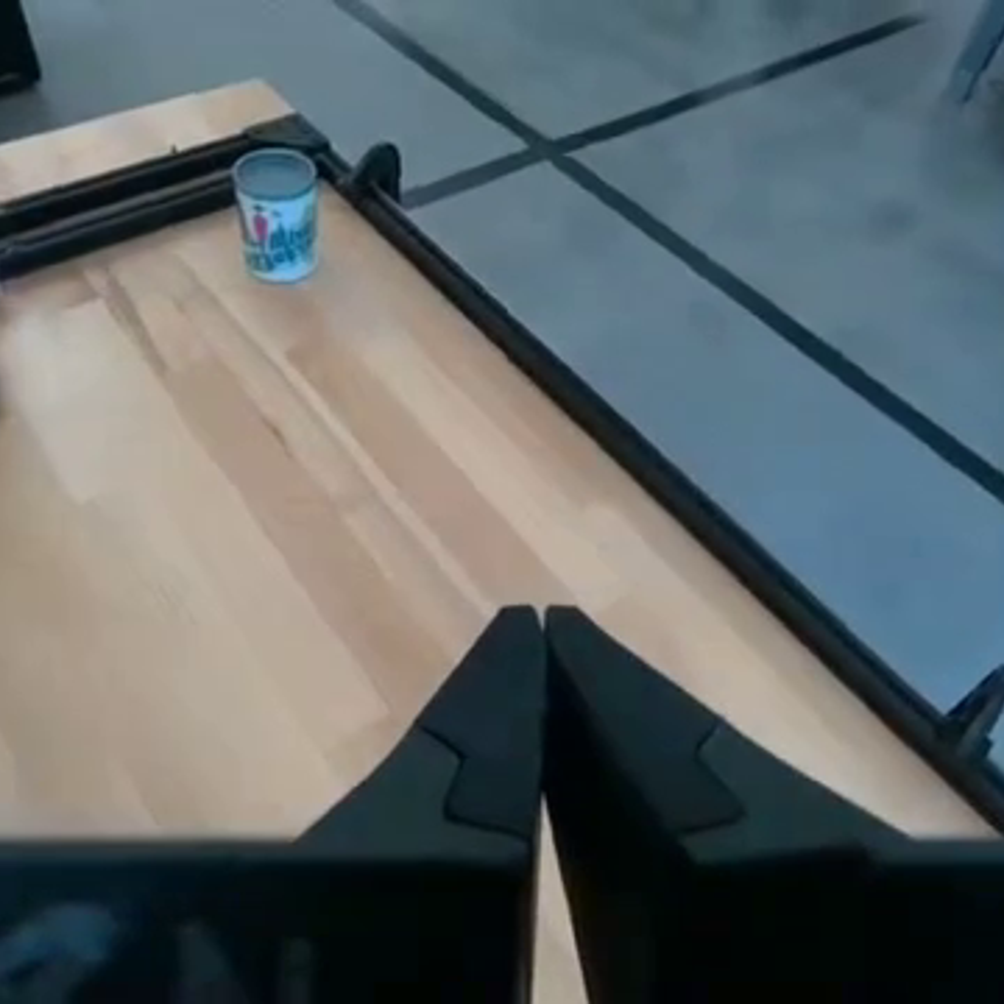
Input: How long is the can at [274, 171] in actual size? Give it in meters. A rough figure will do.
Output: ~0.1 m
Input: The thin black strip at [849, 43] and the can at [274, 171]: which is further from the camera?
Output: the thin black strip
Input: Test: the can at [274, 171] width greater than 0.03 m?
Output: yes
